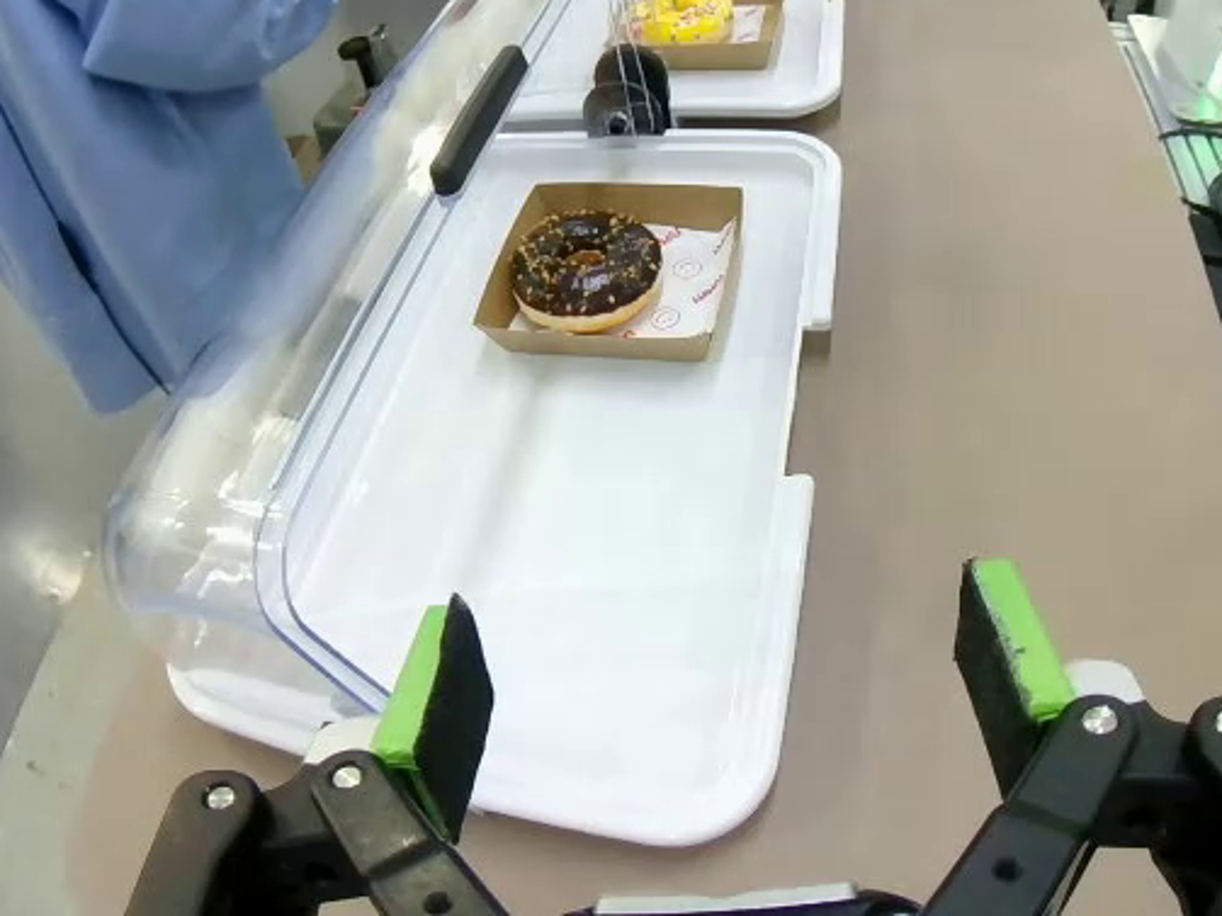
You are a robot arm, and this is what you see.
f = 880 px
**Question:** So which is further, the yellow donut at (681, 15) or the chocolate donut at (584, 266)? Answer in JSON.
**Answer:** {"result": "yellow donut"}

**Question:** The chocolate donut at (584, 266) less wide than 20 centimeters? Answer in JSON.
**Answer:** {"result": true}

